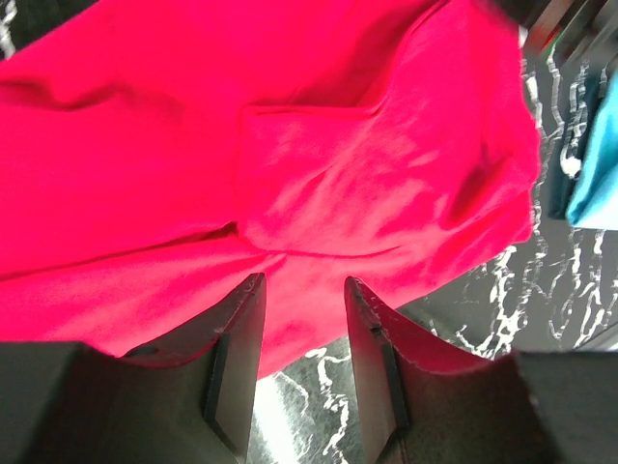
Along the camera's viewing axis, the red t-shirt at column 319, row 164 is 7.8 in out.
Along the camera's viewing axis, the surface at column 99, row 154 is 6.5 in out.
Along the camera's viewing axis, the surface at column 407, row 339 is 3.3 in out.
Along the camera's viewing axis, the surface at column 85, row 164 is 6.4 in out.
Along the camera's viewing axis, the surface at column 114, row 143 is 6.5 in out.
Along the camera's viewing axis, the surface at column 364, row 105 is 7.9 in out.
